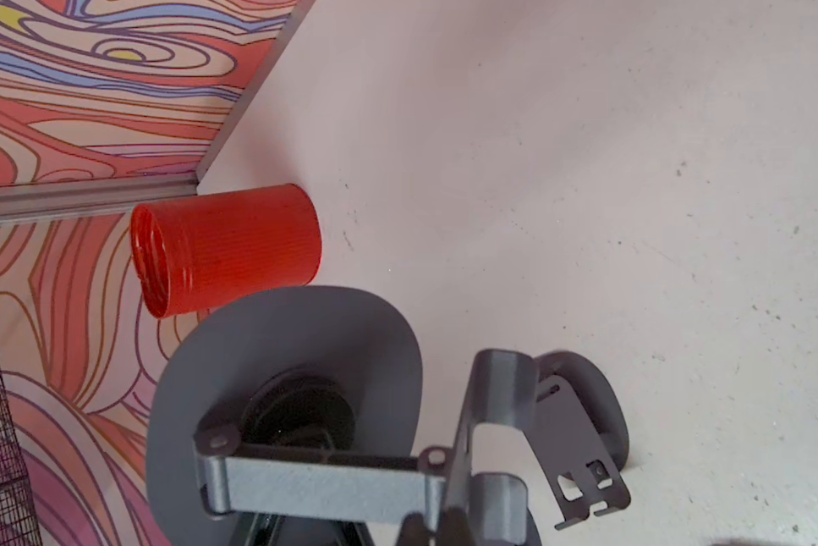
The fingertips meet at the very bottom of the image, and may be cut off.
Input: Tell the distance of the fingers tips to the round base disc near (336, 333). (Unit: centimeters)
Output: Distance is 9 centimeters.
